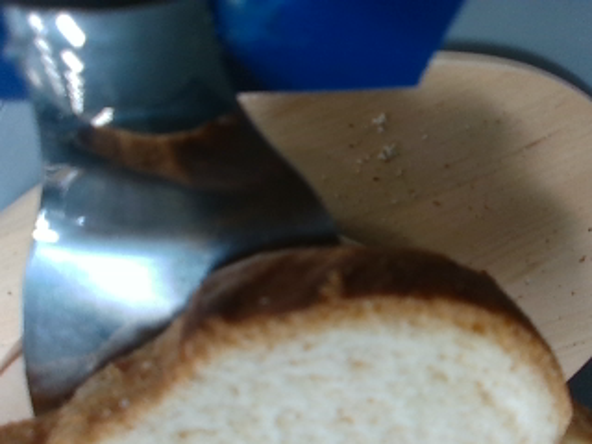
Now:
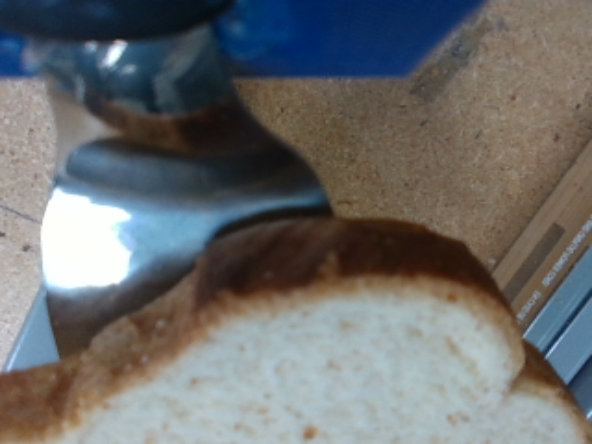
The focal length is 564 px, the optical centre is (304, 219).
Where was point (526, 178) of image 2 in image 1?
out of view
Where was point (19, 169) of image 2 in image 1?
out of view
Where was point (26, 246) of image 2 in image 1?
out of view
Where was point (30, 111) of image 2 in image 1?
out of view
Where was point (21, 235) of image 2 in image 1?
out of view
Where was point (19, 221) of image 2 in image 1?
out of view
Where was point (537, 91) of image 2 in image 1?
out of view
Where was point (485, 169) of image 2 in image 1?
out of view
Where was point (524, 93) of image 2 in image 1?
out of view
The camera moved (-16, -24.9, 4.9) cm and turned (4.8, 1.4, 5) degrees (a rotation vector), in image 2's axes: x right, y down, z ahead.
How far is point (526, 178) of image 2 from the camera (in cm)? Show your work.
In image 1: out of view, so can't triangulate
Depth ≈ 24.9 cm
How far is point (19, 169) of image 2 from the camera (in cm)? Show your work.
In image 1: out of view, so can't triangulate
Depth ≈ 23.2 cm
